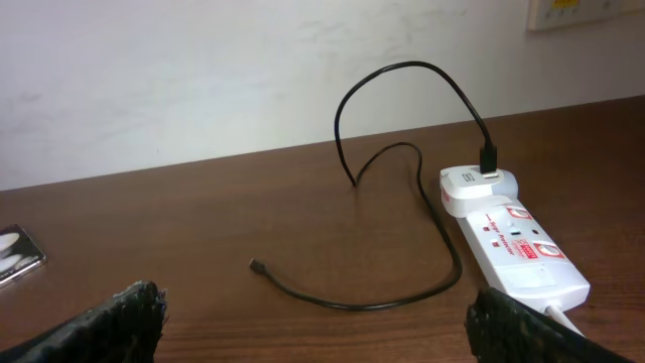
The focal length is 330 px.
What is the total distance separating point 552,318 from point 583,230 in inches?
5.53

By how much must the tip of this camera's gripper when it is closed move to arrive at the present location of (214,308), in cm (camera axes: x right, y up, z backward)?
(-10.4, -9.1, -22.8)

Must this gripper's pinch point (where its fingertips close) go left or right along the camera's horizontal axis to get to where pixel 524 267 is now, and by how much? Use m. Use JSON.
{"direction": "right", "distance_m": 0.172}

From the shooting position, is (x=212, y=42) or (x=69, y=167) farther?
(x=69, y=167)

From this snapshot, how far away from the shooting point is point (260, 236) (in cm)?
41.3

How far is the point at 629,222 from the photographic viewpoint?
0.333m

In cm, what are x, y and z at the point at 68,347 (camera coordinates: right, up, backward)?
(-4.7, -3.1, -6.1)

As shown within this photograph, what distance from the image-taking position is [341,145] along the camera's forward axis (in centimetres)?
61.1

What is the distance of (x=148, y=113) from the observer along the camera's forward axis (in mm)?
615

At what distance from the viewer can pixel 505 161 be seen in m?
0.473

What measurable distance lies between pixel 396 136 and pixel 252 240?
0.339 metres

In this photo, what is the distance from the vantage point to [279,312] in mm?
306

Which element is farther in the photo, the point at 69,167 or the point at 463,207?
the point at 69,167

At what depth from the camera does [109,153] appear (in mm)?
655

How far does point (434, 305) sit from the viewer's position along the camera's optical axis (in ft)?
0.939

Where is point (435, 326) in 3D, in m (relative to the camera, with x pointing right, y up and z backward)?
(0.096, -0.120, -0.269)

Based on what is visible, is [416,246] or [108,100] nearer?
[416,246]

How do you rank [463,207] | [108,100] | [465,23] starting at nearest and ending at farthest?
[463,207] < [465,23] < [108,100]

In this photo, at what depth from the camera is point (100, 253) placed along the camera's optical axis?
17.22 inches

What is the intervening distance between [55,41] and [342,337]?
25.96 inches

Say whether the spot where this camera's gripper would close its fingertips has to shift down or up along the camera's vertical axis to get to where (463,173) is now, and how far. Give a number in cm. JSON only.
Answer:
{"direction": "up", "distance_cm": 4.2}

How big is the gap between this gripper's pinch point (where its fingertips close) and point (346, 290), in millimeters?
233

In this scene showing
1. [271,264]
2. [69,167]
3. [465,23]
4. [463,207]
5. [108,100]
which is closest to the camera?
[463,207]

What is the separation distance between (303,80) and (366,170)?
0.204 m

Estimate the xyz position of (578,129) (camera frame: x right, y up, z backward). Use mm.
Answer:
(418, 83, -522)

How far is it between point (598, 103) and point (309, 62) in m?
0.531

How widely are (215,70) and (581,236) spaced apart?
57.1 centimetres
